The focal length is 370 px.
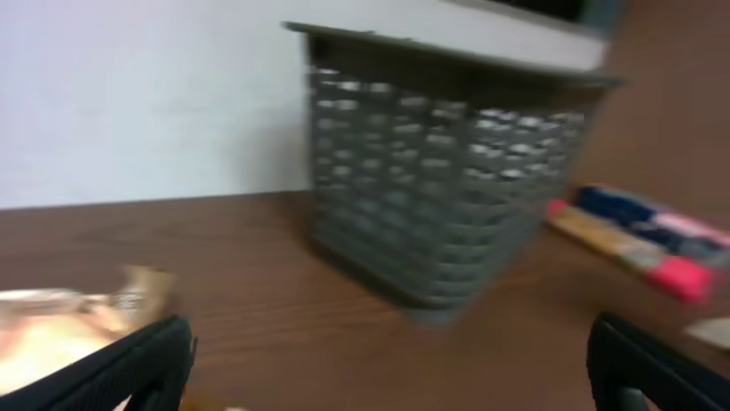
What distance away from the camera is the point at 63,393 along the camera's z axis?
59mm

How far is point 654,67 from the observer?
2.743ft

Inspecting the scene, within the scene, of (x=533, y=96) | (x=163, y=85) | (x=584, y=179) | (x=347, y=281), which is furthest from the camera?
(x=584, y=179)

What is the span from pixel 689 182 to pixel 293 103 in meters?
0.854

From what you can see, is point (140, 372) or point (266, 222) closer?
point (140, 372)

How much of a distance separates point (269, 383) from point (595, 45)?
3.477ft

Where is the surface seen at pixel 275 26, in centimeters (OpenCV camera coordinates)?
(-13.7, -26.7, 55.0)

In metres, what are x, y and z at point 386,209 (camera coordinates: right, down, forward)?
(0.019, 0.004, 0.378)

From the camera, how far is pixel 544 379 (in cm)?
36.2

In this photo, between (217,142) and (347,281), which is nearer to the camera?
(347,281)

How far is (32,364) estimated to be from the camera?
0.898 ft

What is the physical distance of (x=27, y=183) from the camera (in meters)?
0.482

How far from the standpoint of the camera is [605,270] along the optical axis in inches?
23.31

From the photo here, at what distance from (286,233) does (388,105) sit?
0.922 ft

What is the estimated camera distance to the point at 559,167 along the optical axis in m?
0.439

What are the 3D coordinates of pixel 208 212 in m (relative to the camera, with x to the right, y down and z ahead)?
(-0.239, 0.011, 0.555)

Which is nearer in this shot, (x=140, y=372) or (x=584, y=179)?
(x=140, y=372)

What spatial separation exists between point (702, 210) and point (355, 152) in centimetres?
83.9

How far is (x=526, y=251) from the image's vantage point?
606 millimetres

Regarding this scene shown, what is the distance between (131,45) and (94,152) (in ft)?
0.507

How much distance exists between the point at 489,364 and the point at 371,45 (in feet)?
1.059

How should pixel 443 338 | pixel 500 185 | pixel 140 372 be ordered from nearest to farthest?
1. pixel 140 372
2. pixel 500 185
3. pixel 443 338

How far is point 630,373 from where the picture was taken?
0.250 ft
